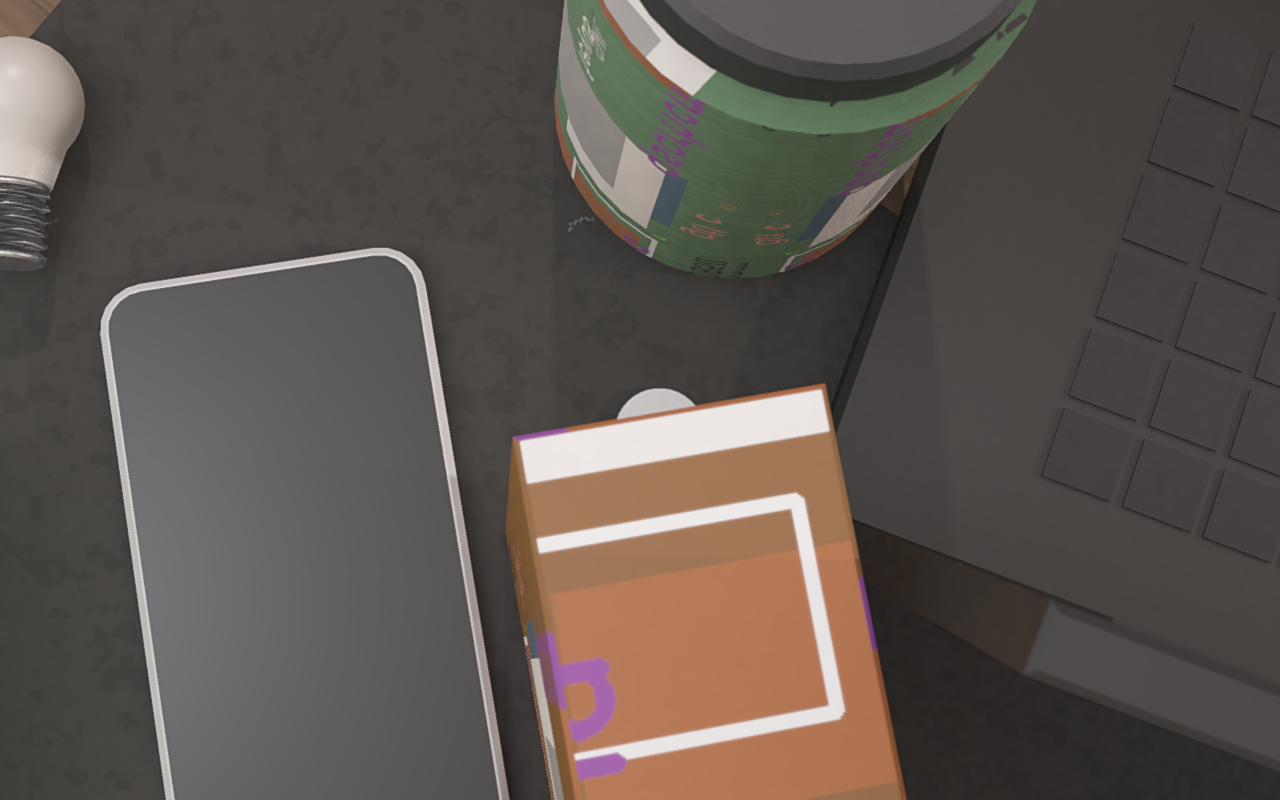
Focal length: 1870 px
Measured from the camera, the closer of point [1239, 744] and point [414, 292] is point [1239, 744].
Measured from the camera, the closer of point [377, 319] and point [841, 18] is point [841, 18].
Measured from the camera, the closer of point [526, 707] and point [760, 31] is point [760, 31].
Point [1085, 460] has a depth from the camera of 0.409 metres.
